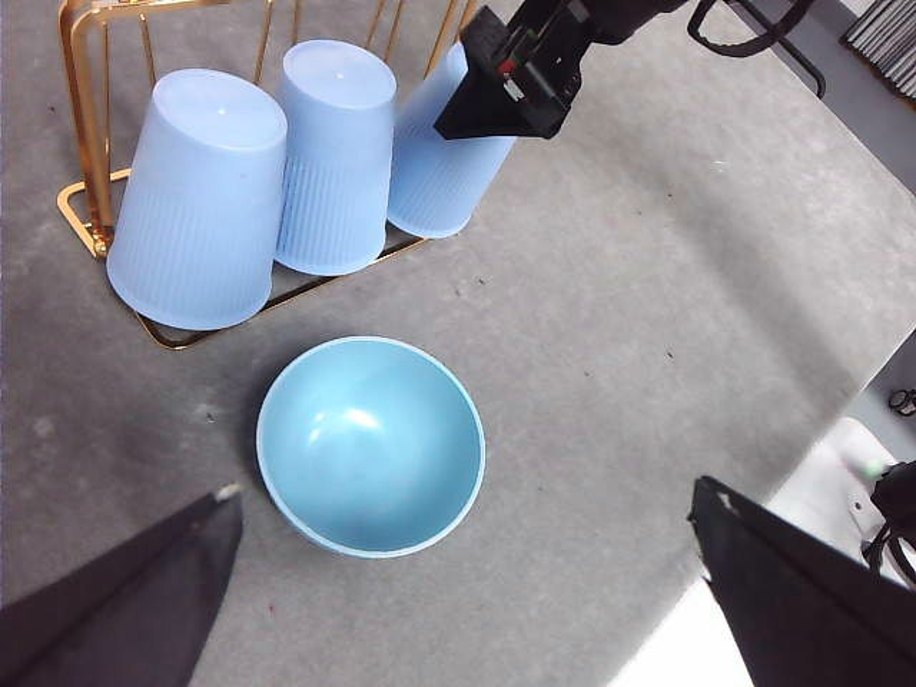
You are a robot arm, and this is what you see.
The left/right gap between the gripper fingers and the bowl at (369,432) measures 2 inches left.
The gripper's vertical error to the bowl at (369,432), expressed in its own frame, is 4 inches down.
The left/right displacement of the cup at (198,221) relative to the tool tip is 5 inches left.
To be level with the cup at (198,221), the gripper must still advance 7 inches.
